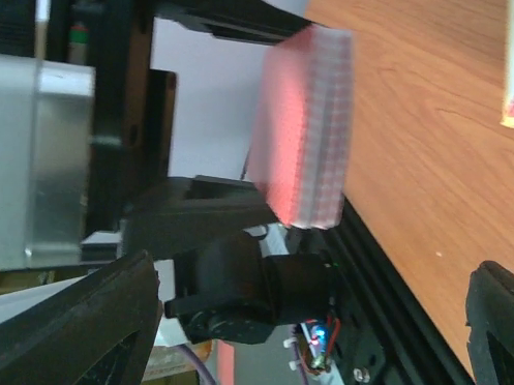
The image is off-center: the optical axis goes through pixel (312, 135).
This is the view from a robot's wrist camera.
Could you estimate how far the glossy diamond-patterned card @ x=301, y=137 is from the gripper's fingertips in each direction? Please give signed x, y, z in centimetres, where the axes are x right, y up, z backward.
(-0.4, 3.3, -2.8)

